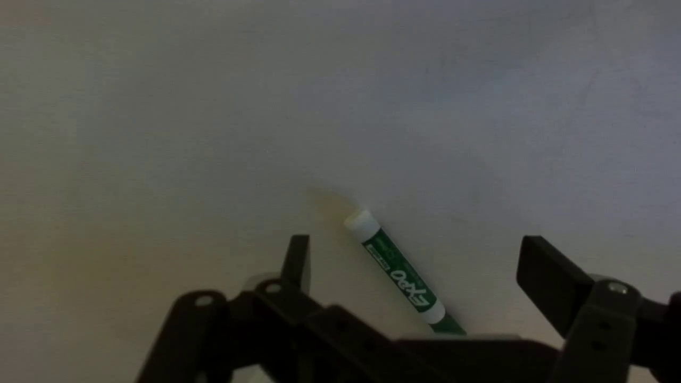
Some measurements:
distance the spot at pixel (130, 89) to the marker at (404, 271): 22.7 cm
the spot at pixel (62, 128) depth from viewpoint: 29.0 cm
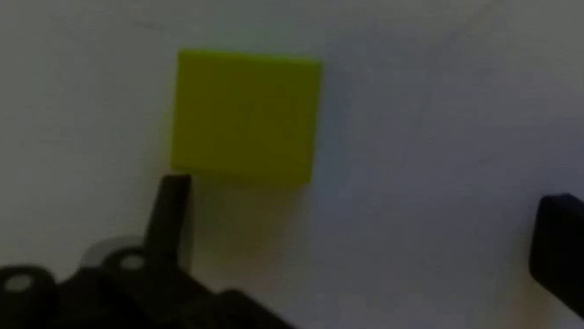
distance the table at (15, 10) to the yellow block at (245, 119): 6.6 cm
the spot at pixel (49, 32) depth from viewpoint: 15.3 cm
